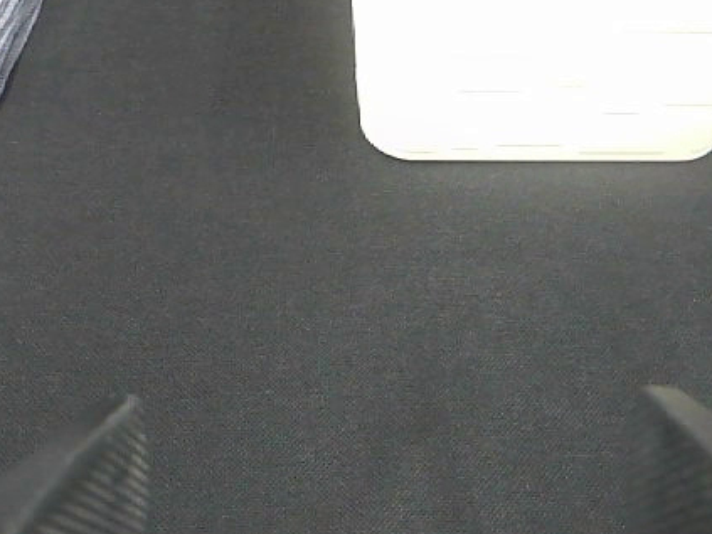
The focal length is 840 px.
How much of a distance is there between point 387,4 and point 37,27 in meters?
0.277

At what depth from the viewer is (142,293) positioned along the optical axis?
0.427 metres

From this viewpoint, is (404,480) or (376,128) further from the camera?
(376,128)

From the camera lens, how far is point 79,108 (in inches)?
19.96

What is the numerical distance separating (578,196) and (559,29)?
11.0cm

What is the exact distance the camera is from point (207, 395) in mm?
394

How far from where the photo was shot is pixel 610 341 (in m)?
0.415

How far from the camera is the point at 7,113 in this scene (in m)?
0.502

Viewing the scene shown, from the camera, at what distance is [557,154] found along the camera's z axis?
47.9 cm

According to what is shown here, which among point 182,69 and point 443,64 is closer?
point 443,64

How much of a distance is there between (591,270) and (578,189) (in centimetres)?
5.8

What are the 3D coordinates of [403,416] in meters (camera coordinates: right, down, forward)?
(0.022, 0.069, 0.389)

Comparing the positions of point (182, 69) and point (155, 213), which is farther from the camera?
point (182, 69)

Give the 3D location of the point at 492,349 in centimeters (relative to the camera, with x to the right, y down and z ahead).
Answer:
(6.7, 4.0, 41.2)

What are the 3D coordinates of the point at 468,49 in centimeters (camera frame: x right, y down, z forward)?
(5.6, -10.7, 40.9)

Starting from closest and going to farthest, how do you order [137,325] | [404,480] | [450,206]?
[404,480], [137,325], [450,206]

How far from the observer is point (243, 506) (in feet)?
1.191

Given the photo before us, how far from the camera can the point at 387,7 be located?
389 mm

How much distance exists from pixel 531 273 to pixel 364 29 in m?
0.152

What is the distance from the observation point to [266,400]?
1.288 ft

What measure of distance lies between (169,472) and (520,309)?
18.6 cm

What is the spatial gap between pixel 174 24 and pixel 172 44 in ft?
0.067

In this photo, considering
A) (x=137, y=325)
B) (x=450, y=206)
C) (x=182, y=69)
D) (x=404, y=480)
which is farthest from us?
(x=182, y=69)
